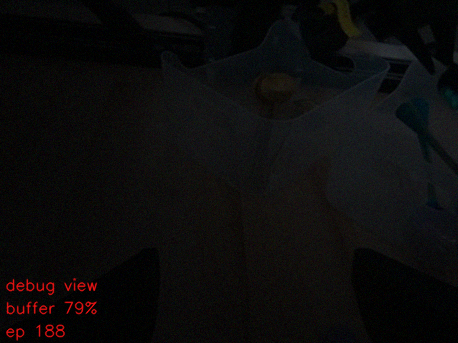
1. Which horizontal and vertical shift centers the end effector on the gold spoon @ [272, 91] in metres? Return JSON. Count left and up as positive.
{"left_m": -0.040, "up_m": 0.009}
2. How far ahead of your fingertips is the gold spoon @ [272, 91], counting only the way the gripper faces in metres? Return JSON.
{"estimate_m": 0.345}
